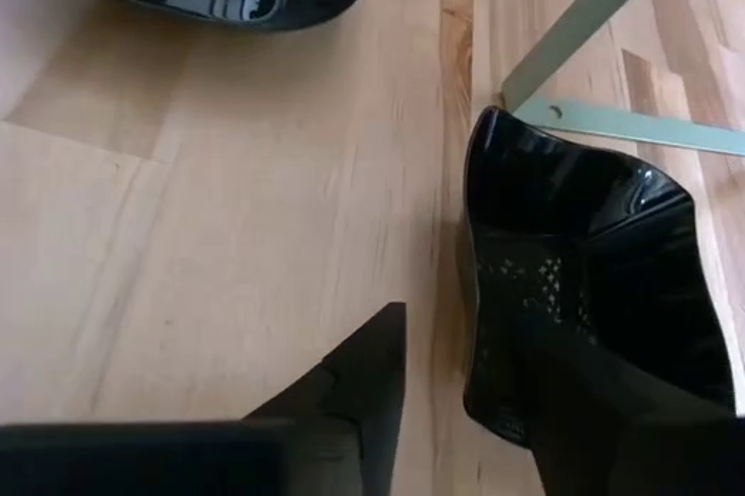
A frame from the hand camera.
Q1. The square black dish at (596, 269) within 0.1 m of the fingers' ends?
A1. Yes.

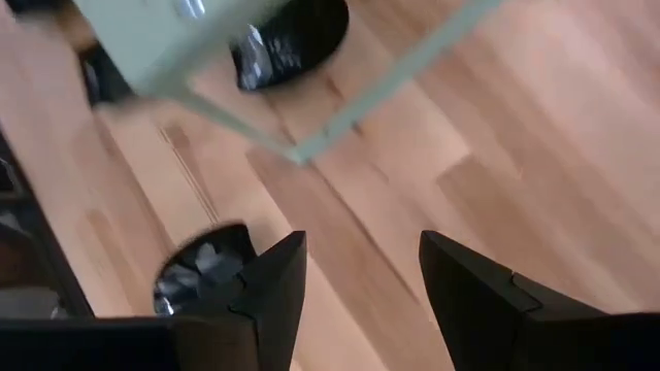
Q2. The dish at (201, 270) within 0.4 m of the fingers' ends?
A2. Yes.

